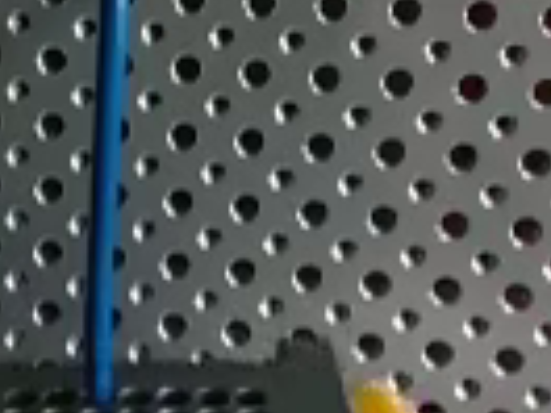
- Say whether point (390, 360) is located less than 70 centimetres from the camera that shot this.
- Yes
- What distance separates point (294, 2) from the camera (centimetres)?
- About 36 centimetres
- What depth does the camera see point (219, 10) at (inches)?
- About 14 inches
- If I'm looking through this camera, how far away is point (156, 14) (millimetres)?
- About 362 millimetres
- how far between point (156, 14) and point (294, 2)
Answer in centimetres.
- About 4 centimetres
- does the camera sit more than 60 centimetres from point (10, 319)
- No
